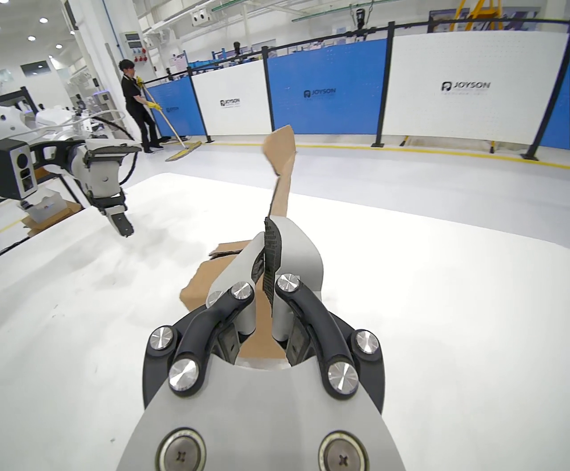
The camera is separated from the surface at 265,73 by 100.3 in.
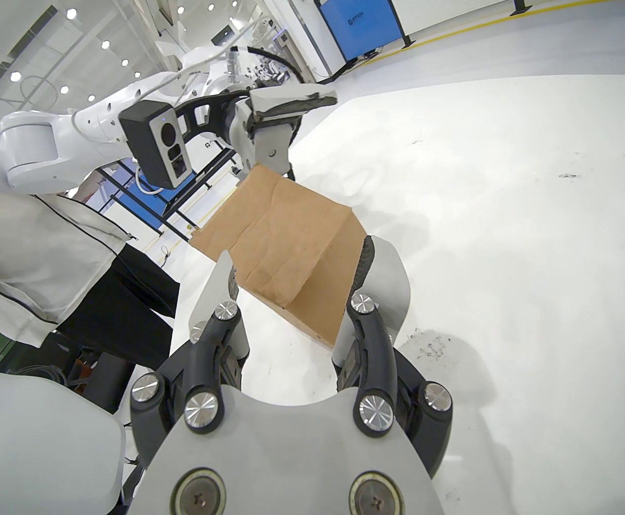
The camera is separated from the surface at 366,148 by 14.3 in.
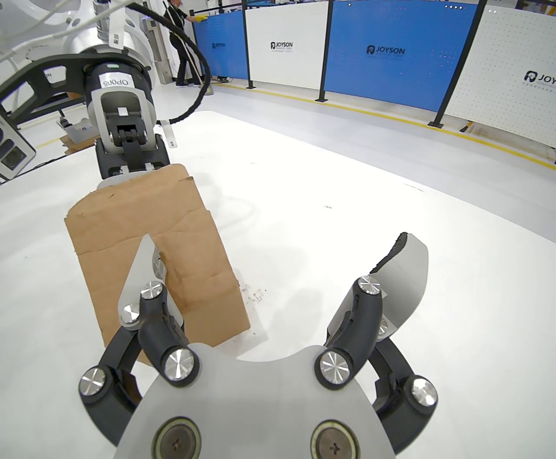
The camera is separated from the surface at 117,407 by 2.4 in.
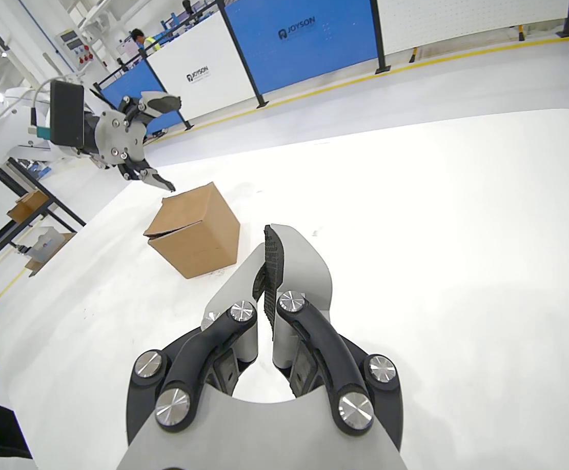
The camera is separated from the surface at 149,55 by 110.9 in.
